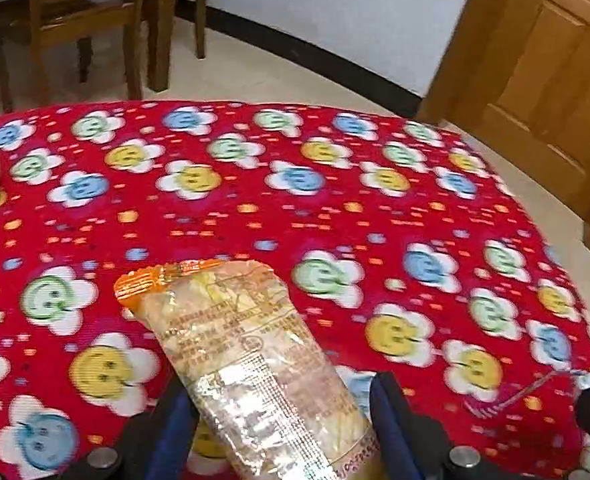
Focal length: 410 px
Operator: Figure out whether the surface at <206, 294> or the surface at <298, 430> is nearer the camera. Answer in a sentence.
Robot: Pretty sure it's the surface at <298, 430>.
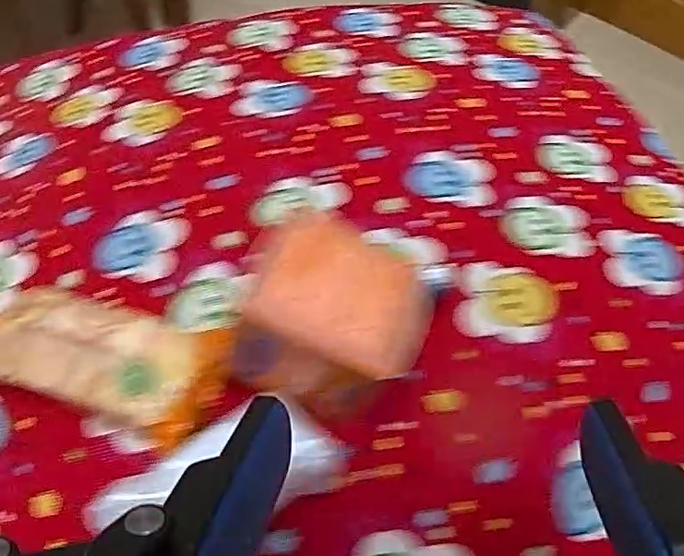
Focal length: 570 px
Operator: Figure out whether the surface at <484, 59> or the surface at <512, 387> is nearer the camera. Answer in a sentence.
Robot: Pretty sure it's the surface at <512, 387>.
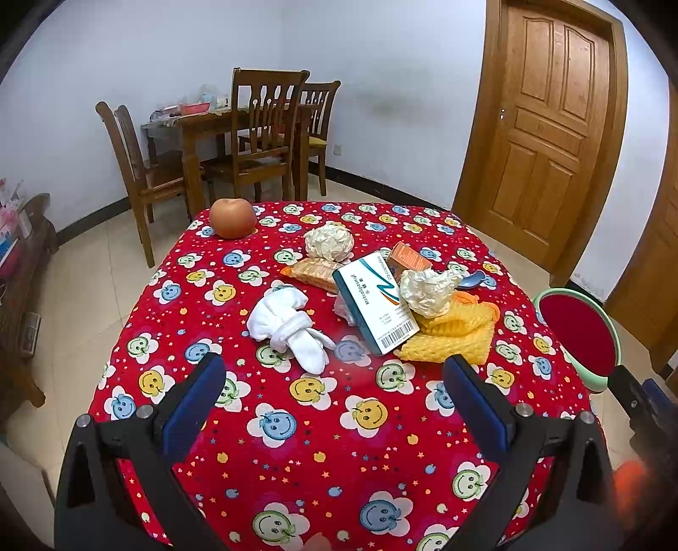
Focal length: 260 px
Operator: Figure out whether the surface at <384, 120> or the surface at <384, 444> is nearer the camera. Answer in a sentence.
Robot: Pretty sure it's the surface at <384, 444>.
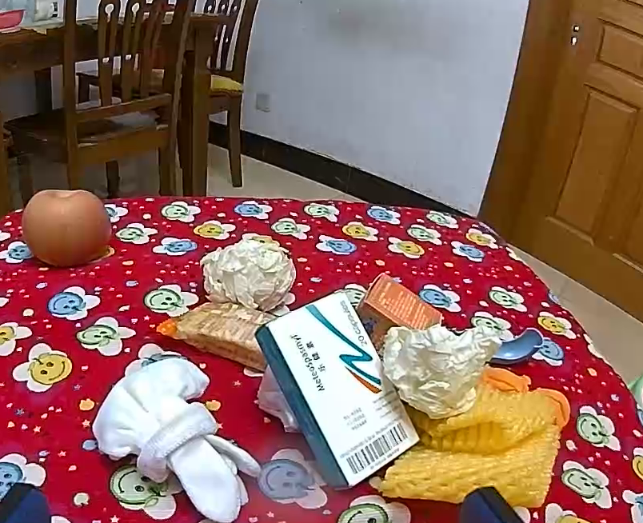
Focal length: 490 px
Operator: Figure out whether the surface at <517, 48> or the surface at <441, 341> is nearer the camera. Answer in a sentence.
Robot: Pretty sure it's the surface at <441, 341>.
